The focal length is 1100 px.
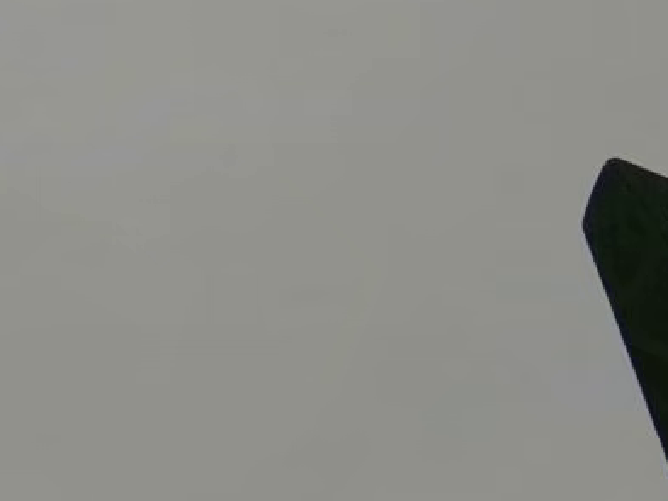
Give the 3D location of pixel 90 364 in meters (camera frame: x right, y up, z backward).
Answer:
(-0.069, -0.033, -0.308)

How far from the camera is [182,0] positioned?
45.1cm

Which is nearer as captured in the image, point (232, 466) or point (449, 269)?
point (232, 466)

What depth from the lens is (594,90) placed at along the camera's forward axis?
43.6 cm

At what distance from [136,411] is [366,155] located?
0.135 metres

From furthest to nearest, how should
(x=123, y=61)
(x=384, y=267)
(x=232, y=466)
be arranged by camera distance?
(x=123, y=61) > (x=384, y=267) > (x=232, y=466)

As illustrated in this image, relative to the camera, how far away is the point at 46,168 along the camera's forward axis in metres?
0.364

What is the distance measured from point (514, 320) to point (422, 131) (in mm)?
89

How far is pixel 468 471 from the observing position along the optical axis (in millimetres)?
304

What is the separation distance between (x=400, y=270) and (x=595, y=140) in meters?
0.103

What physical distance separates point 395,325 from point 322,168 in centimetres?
7.1

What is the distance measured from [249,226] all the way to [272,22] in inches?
4.75

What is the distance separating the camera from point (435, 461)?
0.304 metres

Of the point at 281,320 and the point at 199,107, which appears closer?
the point at 281,320

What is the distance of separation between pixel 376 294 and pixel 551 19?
0.589 feet

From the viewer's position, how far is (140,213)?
0.355 metres

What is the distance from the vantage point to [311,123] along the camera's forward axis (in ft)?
1.315

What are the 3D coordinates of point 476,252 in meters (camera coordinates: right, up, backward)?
(0.042, 0.000, -0.364)

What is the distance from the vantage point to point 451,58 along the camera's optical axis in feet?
1.445

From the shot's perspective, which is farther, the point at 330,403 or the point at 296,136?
the point at 296,136

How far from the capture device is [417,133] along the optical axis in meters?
0.404

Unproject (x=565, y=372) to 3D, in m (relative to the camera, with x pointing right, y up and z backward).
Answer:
(0.062, -0.034, -0.334)

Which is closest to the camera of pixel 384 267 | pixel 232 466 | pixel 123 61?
pixel 232 466
